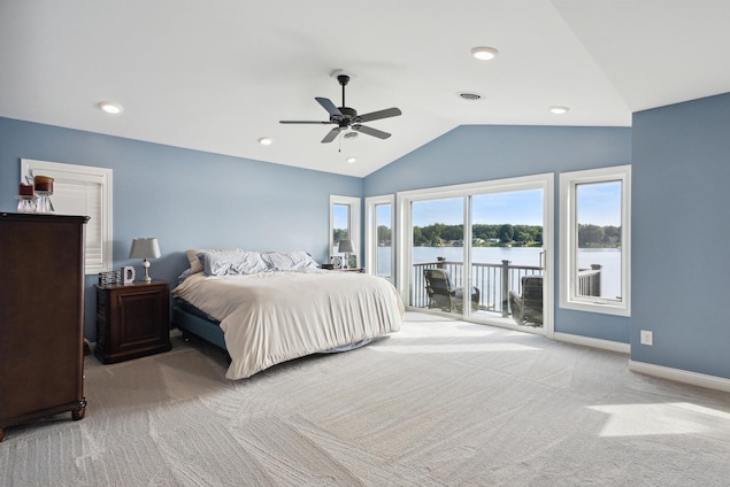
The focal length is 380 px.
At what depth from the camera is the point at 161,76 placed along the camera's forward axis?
3470mm

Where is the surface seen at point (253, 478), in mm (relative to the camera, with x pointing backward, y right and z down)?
(-2005, -587, 1238)

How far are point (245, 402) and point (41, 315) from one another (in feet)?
4.81

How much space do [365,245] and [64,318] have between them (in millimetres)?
5104

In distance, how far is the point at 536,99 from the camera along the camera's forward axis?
3.73 metres

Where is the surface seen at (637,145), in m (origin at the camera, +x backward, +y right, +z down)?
(-3.53, 2.53, -0.91)

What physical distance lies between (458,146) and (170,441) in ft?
16.6

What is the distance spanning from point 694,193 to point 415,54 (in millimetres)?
2630

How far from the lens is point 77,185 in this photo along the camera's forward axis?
14.0ft

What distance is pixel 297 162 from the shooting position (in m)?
6.19

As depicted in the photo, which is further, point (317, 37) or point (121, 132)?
point (121, 132)

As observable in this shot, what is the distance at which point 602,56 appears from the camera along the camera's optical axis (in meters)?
2.57

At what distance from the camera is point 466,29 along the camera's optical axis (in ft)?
8.30

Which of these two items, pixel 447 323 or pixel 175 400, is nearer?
pixel 175 400

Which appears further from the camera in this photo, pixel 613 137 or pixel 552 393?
pixel 613 137

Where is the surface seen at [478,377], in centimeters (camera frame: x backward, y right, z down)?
(-343, 103, 121)

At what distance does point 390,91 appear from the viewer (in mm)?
4077

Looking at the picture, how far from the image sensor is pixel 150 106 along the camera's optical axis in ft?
13.1

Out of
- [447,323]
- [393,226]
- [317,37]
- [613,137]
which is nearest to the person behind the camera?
[317,37]

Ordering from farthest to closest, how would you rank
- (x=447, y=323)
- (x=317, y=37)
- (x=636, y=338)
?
(x=447, y=323) > (x=636, y=338) > (x=317, y=37)

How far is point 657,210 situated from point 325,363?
11.1ft

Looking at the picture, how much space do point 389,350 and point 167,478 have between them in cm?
263

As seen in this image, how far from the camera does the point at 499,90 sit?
3.60 meters
